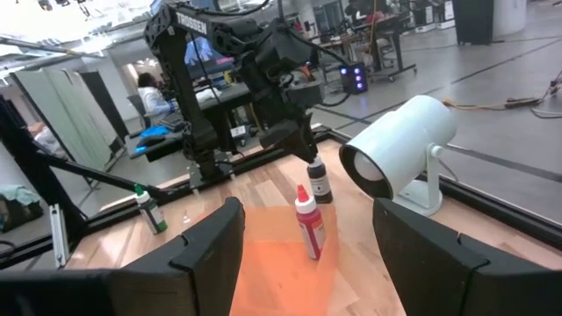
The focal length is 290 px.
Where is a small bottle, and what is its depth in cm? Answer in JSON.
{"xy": [309, 215], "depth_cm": 39.3}
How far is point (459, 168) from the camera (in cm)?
206.7
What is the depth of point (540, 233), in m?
0.345
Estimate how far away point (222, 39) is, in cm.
46.3
